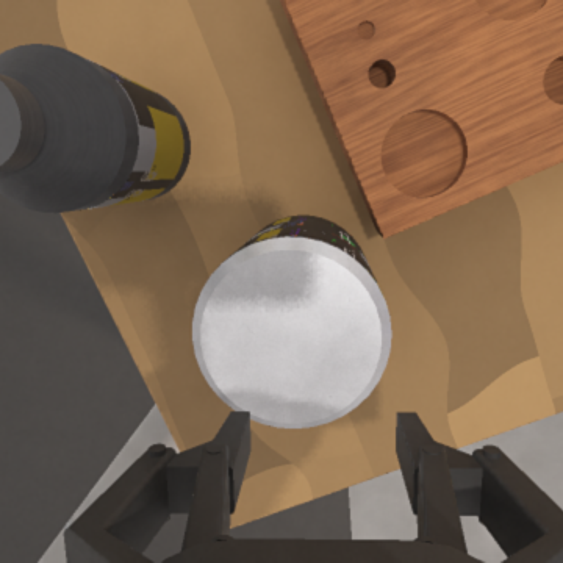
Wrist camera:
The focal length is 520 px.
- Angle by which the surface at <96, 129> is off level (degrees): 58
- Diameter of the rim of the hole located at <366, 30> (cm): 0.8
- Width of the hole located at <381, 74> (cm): 1.2
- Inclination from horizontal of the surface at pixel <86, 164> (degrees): 58
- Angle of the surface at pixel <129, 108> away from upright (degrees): 1
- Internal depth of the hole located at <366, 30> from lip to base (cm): 0.3
